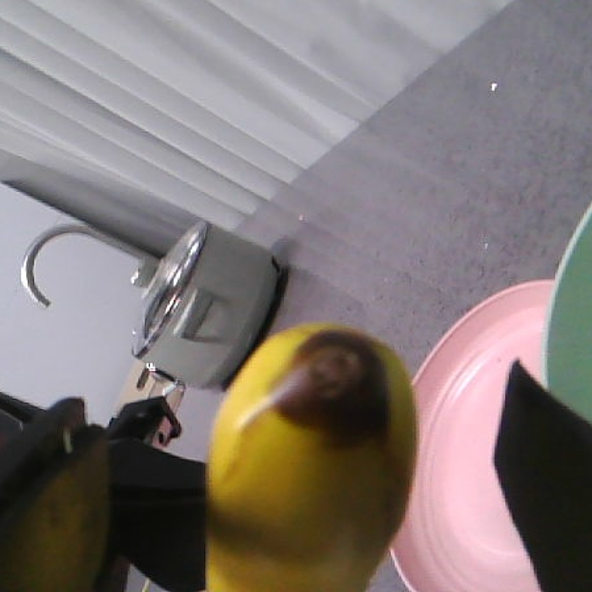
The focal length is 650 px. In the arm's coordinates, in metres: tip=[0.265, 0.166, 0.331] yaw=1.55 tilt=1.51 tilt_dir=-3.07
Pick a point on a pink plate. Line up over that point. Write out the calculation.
Pink plate: at (459, 545)
Where the gripper would land: right of the picture
Gap right in the picture ≈ -0.151 m
Gap up in the picture ≈ 0.177 m
Picture right, in the arm's axes = (cos(yaw), sin(yaw)) = (cos(1.55), sin(1.55)) = (0.021, 1.000)
Picture up, in the arm's axes = (-sin(yaw), cos(yaw)) = (-1.000, 0.021)
Move = gap right × picture right + gap up × picture up = -0.151 × (0.021, 1.000) + 0.177 × (-1.000, 0.021) = (-0.180, -0.147) m
Goal = tip + move = (0.265, 0.166) + (-0.180, -0.147) = (0.085, 0.019) m
Distance to move = √((-0.180)² + (-0.147)²) = 0.232 m
Lined up before the move (within 0.02 m)? 0.232 ≥ 0.02, so no
